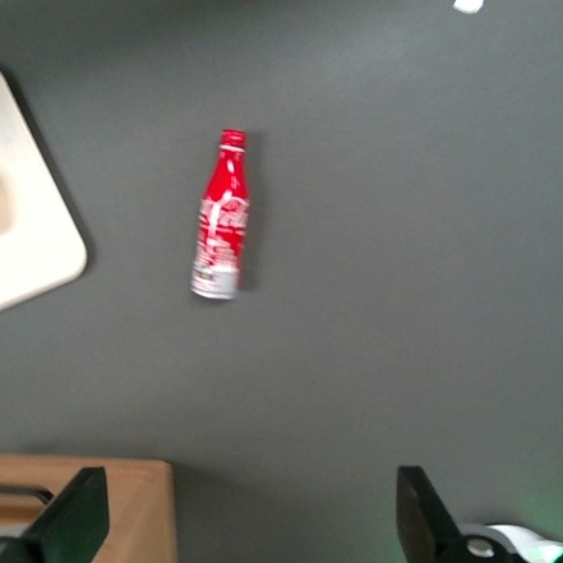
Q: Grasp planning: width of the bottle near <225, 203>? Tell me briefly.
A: About 51 millimetres across.
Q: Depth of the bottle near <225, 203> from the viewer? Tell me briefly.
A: Depth: 514 millimetres.
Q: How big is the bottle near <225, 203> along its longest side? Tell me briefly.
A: Around 179 millimetres, longest side.
